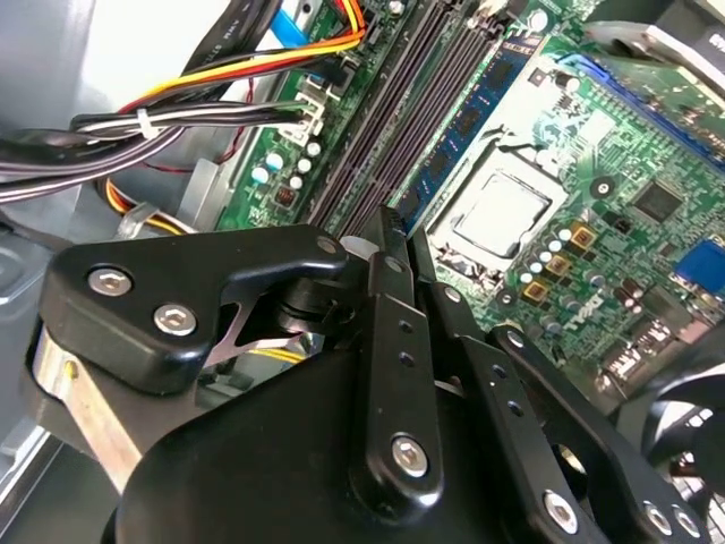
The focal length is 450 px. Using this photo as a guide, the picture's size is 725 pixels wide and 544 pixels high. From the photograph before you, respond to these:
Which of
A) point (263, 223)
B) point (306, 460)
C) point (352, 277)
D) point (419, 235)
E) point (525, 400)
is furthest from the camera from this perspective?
point (263, 223)

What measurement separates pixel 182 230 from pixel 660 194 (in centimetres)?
23.2

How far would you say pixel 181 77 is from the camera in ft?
0.471

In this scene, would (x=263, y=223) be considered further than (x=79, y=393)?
Yes

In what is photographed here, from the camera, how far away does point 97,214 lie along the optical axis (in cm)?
18.9

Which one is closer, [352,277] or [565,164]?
[352,277]

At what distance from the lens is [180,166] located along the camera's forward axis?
22.3cm

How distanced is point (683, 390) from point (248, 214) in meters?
0.219

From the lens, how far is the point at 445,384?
0.321 feet

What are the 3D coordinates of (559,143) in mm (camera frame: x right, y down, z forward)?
(91, -58, 206)

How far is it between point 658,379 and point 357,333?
18.5 cm

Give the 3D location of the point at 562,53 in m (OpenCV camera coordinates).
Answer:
(0.085, -0.090, 0.187)

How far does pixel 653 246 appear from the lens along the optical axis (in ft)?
0.768

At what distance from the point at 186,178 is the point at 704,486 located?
0.268 meters

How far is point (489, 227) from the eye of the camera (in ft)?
0.727

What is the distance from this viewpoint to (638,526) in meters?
0.078

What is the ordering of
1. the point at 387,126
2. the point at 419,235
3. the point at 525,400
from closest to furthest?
the point at 525,400 → the point at 419,235 → the point at 387,126

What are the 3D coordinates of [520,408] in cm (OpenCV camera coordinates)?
(3.1, 2.7, 8.8)

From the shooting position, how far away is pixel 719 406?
0.184 meters

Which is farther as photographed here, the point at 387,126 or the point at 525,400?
the point at 387,126

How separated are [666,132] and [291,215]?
7.09 inches

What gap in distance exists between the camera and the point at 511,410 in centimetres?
8.6
